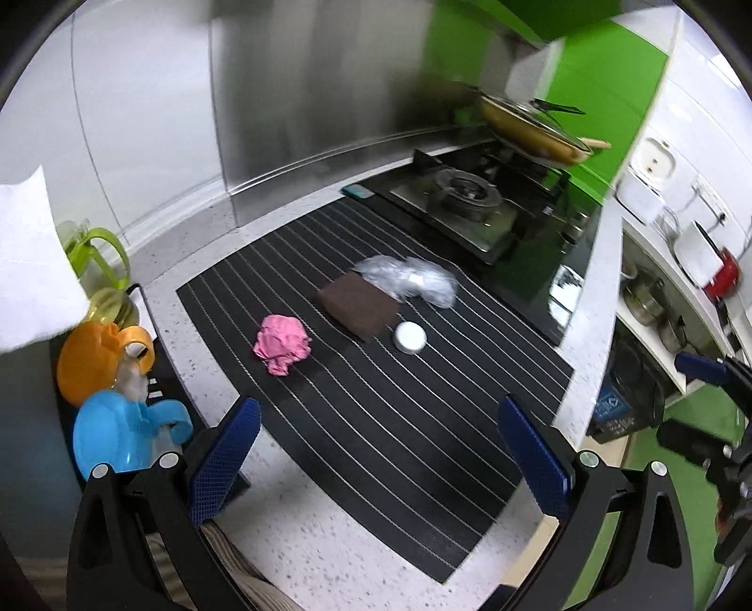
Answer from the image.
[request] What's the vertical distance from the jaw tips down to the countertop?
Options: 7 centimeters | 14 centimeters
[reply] 14 centimeters
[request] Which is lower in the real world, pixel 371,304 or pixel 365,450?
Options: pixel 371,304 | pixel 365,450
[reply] pixel 365,450
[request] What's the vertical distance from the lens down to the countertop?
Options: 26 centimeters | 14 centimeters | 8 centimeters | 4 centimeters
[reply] 26 centimeters
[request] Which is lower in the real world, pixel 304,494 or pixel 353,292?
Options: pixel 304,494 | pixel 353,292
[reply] pixel 304,494
